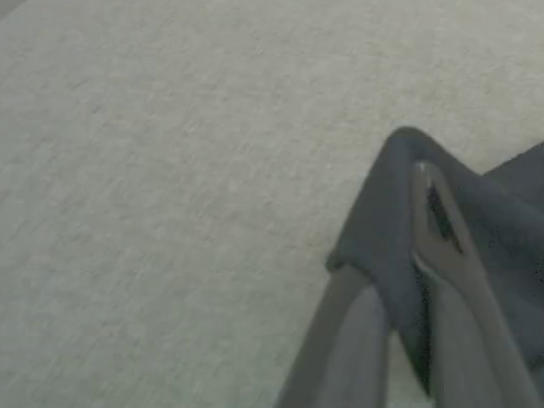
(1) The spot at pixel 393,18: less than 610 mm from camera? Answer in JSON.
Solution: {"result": true}
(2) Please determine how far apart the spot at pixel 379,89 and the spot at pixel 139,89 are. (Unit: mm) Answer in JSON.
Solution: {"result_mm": 116}
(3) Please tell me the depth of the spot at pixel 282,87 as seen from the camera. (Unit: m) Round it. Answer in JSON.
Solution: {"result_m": 0.25}
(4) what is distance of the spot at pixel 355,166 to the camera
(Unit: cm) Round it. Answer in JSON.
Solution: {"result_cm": 23}
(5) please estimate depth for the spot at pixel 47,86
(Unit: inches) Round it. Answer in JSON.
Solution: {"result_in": 11}
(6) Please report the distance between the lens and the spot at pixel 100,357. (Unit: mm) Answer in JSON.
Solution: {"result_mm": 196}
